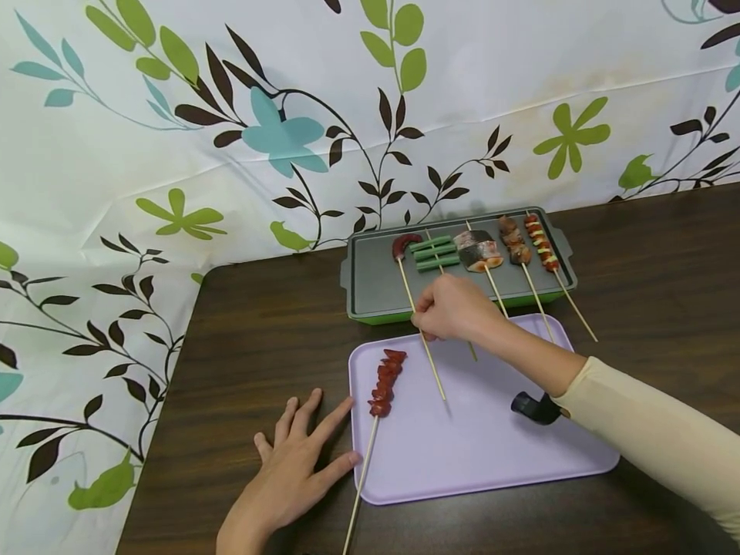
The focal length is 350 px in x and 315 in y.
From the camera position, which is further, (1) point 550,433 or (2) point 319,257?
(2) point 319,257

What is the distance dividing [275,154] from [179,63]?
136 mm

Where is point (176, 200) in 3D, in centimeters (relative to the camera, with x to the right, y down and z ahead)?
(-27.2, -12.1, 52.5)

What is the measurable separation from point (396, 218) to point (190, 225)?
31.9 cm

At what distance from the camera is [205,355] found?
23.31 inches

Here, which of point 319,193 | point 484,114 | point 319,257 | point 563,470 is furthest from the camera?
point 319,257

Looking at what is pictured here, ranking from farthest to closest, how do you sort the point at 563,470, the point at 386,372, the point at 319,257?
the point at 319,257 > the point at 386,372 > the point at 563,470

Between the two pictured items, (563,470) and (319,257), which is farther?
(319,257)

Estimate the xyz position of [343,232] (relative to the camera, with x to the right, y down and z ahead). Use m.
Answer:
(-0.044, -0.087, 0.613)

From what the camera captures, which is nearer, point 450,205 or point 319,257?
point 450,205

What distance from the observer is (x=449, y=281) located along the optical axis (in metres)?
0.390

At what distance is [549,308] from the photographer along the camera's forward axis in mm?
487

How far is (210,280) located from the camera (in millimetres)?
711

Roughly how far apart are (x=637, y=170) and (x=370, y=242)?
1.444 feet

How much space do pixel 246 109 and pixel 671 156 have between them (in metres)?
0.600

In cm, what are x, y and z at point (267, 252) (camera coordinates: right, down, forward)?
(-18.5, -5.1, 65.9)

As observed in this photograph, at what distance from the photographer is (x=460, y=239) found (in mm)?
512

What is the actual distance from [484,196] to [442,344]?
0.272 metres

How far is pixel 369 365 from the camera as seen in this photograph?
0.499m

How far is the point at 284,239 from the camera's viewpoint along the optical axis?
2.074ft

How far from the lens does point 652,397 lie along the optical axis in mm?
261

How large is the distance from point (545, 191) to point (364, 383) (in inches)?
17.27

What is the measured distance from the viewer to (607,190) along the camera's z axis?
561 mm
